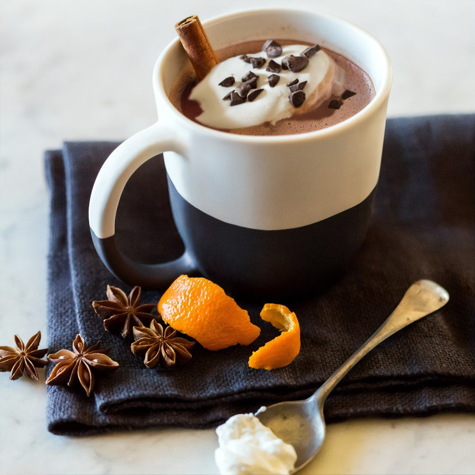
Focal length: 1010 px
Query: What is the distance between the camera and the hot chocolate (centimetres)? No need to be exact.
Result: 39
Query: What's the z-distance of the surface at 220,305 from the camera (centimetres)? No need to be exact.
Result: 39
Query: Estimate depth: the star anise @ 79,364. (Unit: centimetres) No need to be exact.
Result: 38
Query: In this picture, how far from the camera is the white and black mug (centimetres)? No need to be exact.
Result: 37
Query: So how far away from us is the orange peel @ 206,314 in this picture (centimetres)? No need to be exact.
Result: 39
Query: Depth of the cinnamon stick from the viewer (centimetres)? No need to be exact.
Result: 39
